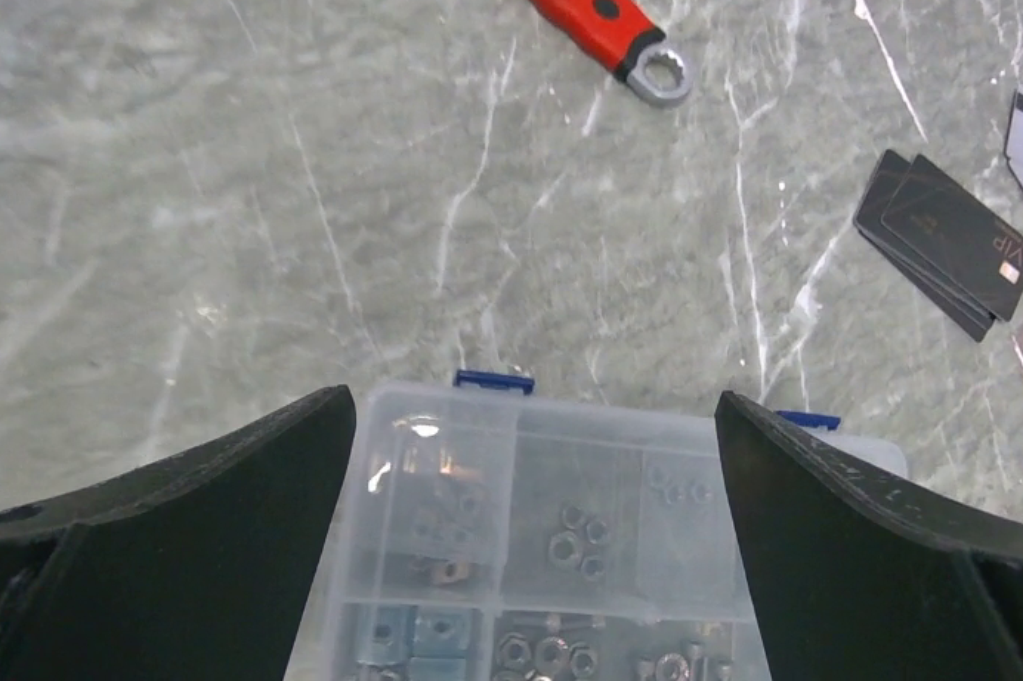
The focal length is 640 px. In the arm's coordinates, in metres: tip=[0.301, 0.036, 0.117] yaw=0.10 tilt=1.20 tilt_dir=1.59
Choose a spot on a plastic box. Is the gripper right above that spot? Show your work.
Plastic box: pixel (475, 458)
Where the gripper would land: (497, 443)
Offset right in the image ~ -0.008 m
Offset up in the image ~ -0.005 m
Image right, in the arm's axes = (cos(yaw), sin(yaw)) = (cos(0.10), sin(0.10)) = (0.995, 0.100)
Image up, in the arm's axes = (-sin(yaw), cos(yaw)) = (-0.100, 0.995)
Move = offset right * image right + offset up * image up = -0.008 * (0.995, 0.100) + (-0.005) * (-0.100, 0.995) = (-0.007, -0.006) m
Target = tip + move = (0.301, 0.036) + (-0.007, -0.006) = (0.294, 0.030) m
Length of the move = sqrt((-0.007)**2 + (-0.006)**2) = 0.009 m
Lined up (within 0.02 m)? 0.009 < 0.02, so yes
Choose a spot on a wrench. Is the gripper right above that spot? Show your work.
Wrench: pixel (580, 0)
Where the gripper would land: (497, 443)
Offset right in the image ~ 0.031 m
Offset up in the image ~ 0.210 m
Image right, in the arm's axes = (cos(yaw), sin(yaw)) = (cos(0.10), sin(0.10)) = (0.995, 0.100)
Image up, in the arm's axes = (-sin(yaw), cos(yaw)) = (-0.100, 0.995)
Move = offset right * image right + offset up * image up = 0.031 * (0.995, 0.100) + 0.210 * (-0.100, 0.995) = (0.010, 0.212) m
Target = tip + move = (0.301, 0.036) + (0.010, 0.212) = (0.311, 0.248) m
Length of the move = sqrt(0.010**2 + 0.212**2) = 0.212 m
Lined up (within 0.02 m)? 0.212 >= 0.02, so no
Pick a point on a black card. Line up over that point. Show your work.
Black card: pixel (985, 256)
Where the gripper would land: (497, 443)
Offset right in the image ~ 0.256 m
Offset up in the image ~ 0.113 m
Image right, in the arm's axes = (cos(yaw), sin(yaw)) = (cos(0.10), sin(0.10)) = (0.995, 0.100)
Image up, in the arm's axes = (-sin(yaw), cos(yaw)) = (-0.100, 0.995)
Move = offset right * image right + offset up * image up = 0.256 * (0.995, 0.100) + 0.113 * (-0.100, 0.995) = (0.243, 0.138) m
Target = tip + move = (0.301, 0.036) + (0.243, 0.138) = (0.544, 0.174) m
Length of the move = sqrt(0.243**2 + 0.138**2) = 0.279 m
Lined up to begin with (within 0.02 m)? 0.279 >= 0.02, so no
